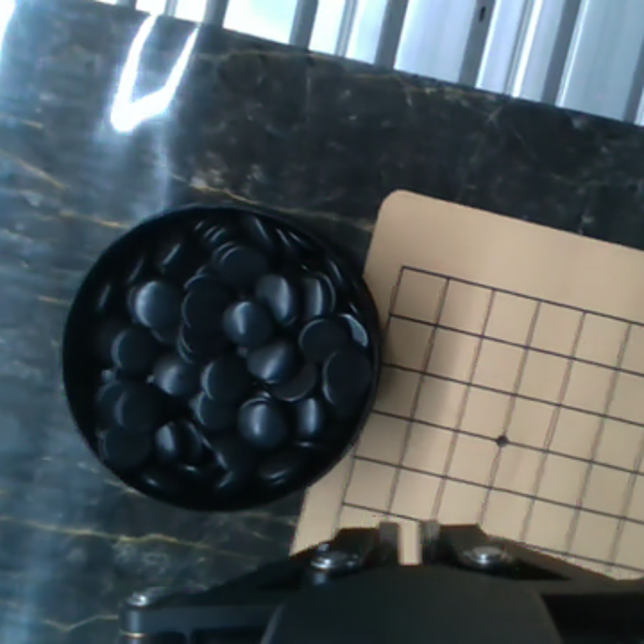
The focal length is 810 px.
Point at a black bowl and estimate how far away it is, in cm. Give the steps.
Pixel: (201, 466)
Endpoints: (63, 357), (380, 357)
Size in pixels = 380 - 63 = 317 px
Real size ≈ 12.9 cm
Distance = focal length · real size / size in pixels = 810 · 12.9 / 317 = 33.0 cm
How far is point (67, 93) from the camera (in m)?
0.371
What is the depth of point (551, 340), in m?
0.389
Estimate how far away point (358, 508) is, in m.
0.392
